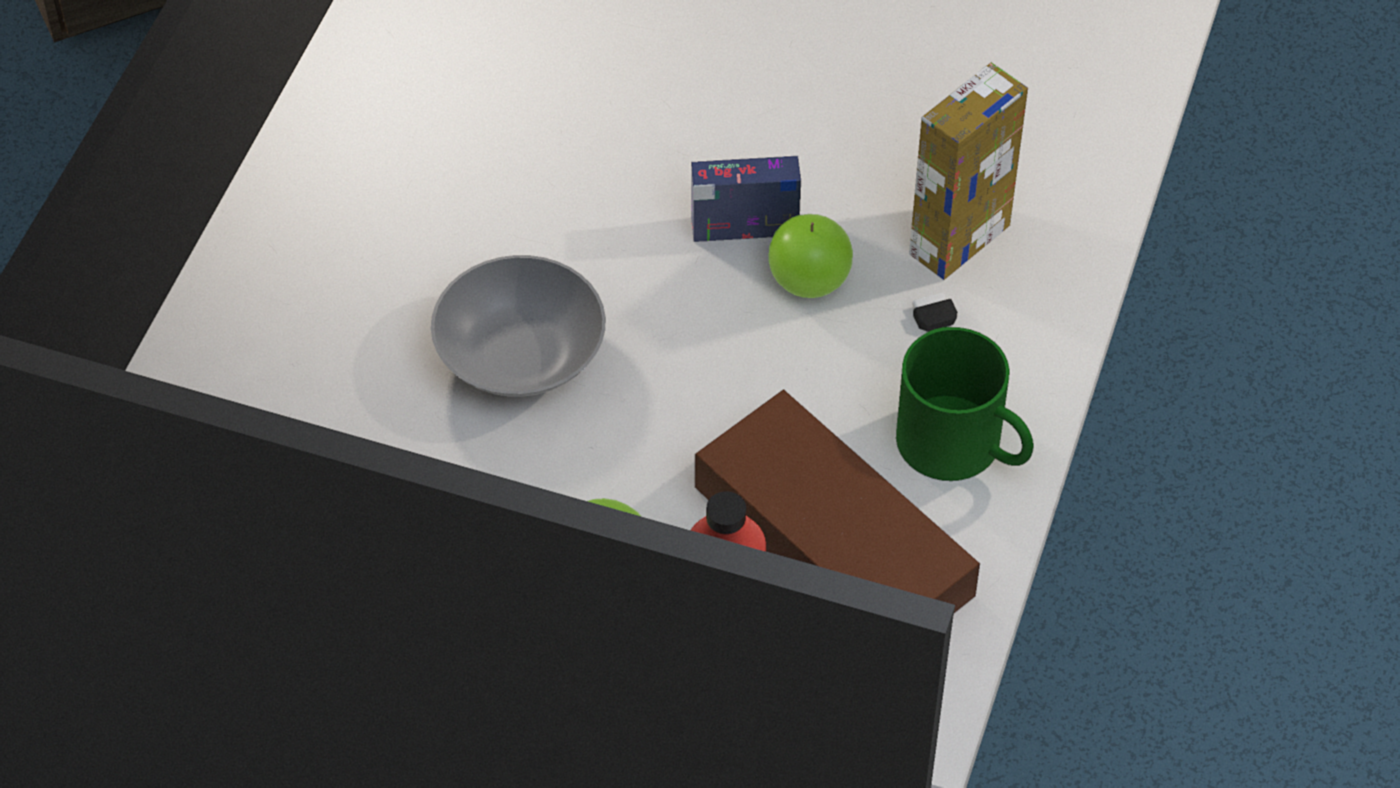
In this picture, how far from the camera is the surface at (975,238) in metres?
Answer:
2.5
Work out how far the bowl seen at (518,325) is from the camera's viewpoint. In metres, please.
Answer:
2.5
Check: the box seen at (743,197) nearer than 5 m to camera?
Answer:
Yep.
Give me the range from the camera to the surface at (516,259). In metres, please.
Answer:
2.5
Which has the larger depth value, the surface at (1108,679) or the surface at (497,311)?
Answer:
surface at (1108,679)
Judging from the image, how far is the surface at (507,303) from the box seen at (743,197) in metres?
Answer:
0.2
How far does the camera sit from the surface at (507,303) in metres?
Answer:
2.5
